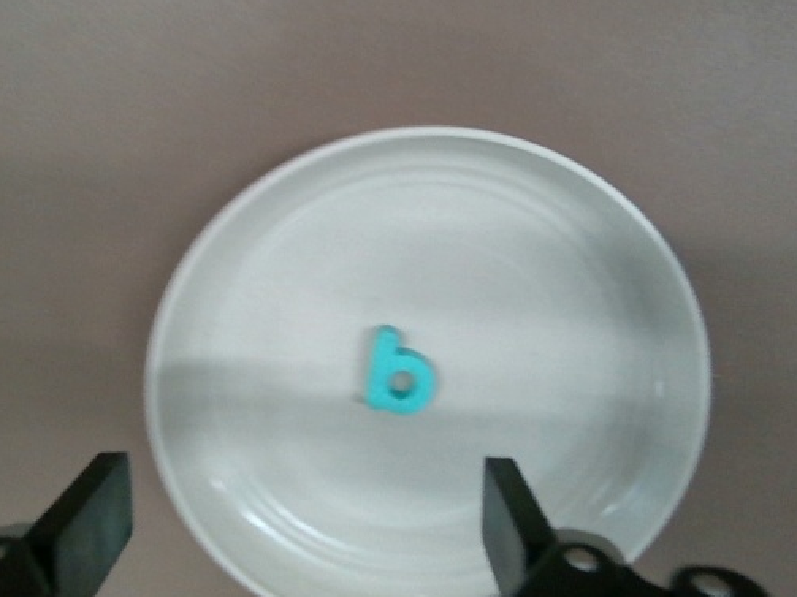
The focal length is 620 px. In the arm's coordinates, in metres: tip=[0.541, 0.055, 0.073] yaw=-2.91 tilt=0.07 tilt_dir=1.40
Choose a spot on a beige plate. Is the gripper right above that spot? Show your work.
Beige plate: pixel (602, 263)
Spot straight below the gripper: (327, 370)
Offset right in the picture ≈ 0.100 m
Offset up in the picture ≈ 0.043 m
Picture right, in the arm's axes = (cos(yaw), sin(yaw)) = (cos(-2.91), sin(-2.91)) = (-0.973, -0.230)
Picture up, in the arm's axes = (-sin(yaw), cos(yaw)) = (0.230, -0.973)
Move = offset right × picture right + offset up × picture up = 0.100 × (-0.973, -0.230) + 0.043 × (0.230, -0.973) = (-0.087, -0.065) m
Goal = tip + move = (0.541, 0.055) + (-0.087, -0.065) = (0.454, -0.010) m
Length of the move = √((-0.087)² + (-0.065)²) = 0.109 m
Lined up (within 0.02 m)? 0.109 ≥ 0.02, so no
